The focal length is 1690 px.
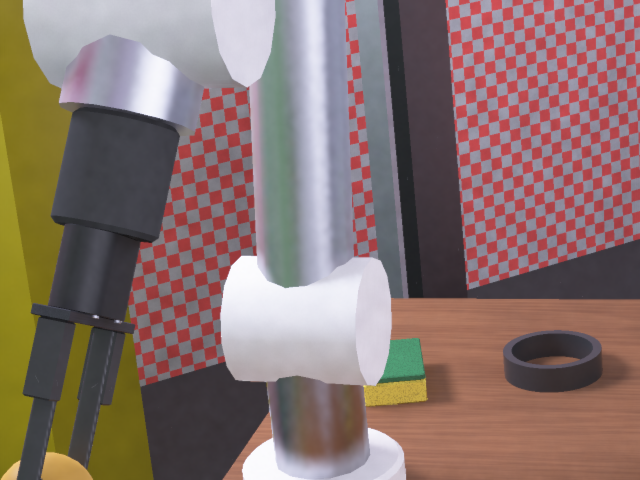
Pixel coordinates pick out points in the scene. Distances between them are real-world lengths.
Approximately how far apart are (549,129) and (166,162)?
11.580 feet

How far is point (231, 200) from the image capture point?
157.01 inches

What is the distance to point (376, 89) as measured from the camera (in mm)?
2500

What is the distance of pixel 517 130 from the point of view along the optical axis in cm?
433.9

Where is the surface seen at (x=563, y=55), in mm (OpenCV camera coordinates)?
(625, -474, 4352)

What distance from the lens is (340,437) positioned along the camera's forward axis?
1349mm

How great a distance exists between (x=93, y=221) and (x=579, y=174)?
3652mm

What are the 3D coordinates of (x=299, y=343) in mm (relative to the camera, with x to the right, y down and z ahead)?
(-16, 80, 1305)

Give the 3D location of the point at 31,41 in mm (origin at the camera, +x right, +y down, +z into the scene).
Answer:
(-158, -109, 929)

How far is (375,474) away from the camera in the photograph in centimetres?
135.4

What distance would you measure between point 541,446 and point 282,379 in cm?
25.6

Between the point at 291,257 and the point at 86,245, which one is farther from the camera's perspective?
the point at 291,257

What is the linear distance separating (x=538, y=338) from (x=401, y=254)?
0.97 metres

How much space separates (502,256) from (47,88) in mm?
1867

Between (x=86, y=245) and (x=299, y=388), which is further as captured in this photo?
(x=299, y=388)

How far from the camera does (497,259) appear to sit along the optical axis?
173.49 inches

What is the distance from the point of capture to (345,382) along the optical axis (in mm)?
1324

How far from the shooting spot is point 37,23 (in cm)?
92.2

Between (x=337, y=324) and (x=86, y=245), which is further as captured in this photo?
(x=337, y=324)

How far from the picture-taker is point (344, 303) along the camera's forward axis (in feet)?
4.25

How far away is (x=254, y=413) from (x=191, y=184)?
55.7 cm
